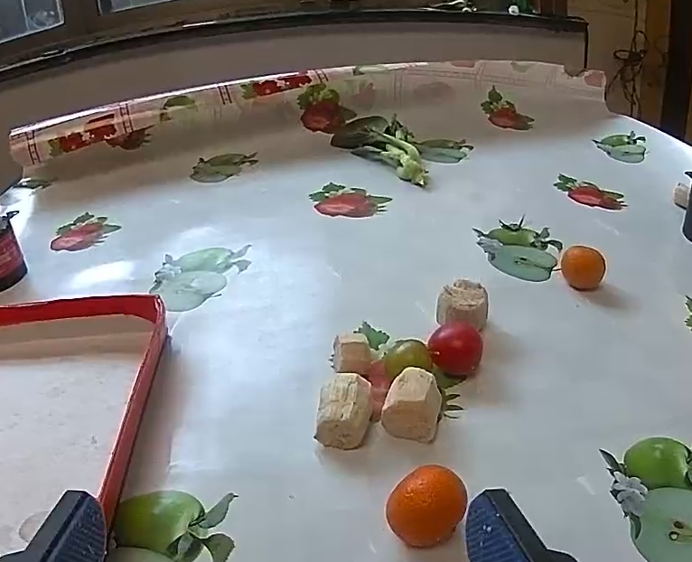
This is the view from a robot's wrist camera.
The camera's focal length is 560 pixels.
(1) Compute the depth of pixel column 235, row 36 in camera coordinates. [cm] No need to be exact. Say it as you would aloud.
Solution: One hundred thirty-four centimetres.
(2) How far does pixel column 304, row 39 lie from the point of view of this shot (cm)? No need to be exact. Say it as you would aloud.
Solution: One hundred thirty-seven centimetres.
(3) Is pixel column 92, row 265 nearer the camera than pixel column 95, row 27, or is it the reverse?
Solution: Pixel column 92, row 265.
(4) Roughly how far is pixel column 92, row 265 from pixel column 225, row 381 in the actual scene (cm)? No need to be exact. Say it as you would aloud.
Solution: Twenty-two centimetres.
(5) Estimate depth: pixel column 503, row 136. [cm] No need to be exact. Say it as you would aloud.
Solution: Seventy-two centimetres.
(6) How far does pixel column 503, row 136 sit from pixel column 95, row 27 (cm)? No need to be exact. Say it as you would aloud.
Solution: One hundred twenty-three centimetres.
(7) Please estimate how far pixel column 304, row 39 lies from pixel column 299, row 315. [cm] No need to be exact. Say it as you would aloud.
Solution: One hundred nineteen centimetres.
(8) From this vantage point, how far off is pixel column 299, row 315 (cm)? No need to be exact. Say it as you would aloud.
Solution: Thirty-eight centimetres.
